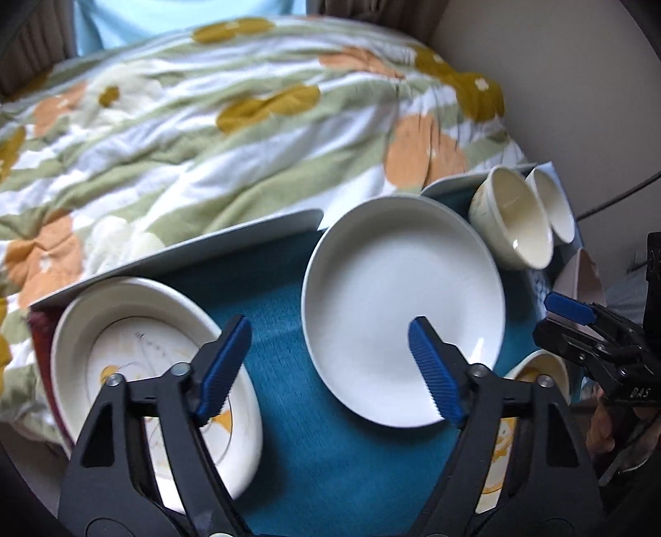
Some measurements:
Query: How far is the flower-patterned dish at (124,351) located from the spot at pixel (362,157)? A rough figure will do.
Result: 49cm
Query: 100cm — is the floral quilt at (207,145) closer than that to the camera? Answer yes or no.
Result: Yes
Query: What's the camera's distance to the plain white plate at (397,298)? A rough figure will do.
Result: 20cm
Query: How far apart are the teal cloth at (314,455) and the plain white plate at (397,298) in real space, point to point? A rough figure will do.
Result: 14cm
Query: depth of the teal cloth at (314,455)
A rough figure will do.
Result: 14cm
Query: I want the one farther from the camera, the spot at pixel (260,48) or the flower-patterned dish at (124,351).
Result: The spot at pixel (260,48)
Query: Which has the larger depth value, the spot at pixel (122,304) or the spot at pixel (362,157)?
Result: The spot at pixel (362,157)
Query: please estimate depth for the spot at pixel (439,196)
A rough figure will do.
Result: 24cm
